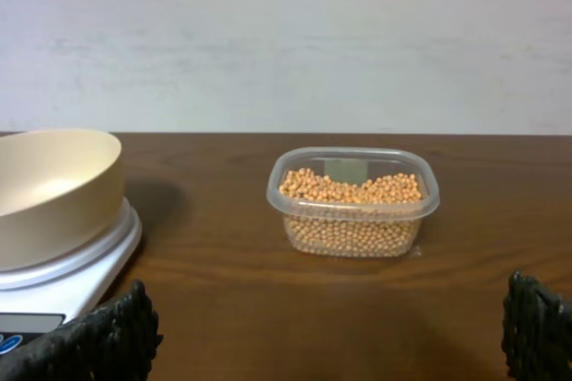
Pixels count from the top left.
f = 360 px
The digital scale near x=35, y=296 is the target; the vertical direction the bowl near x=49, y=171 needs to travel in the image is down.
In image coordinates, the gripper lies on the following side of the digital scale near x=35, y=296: right.
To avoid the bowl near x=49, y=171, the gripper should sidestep right.
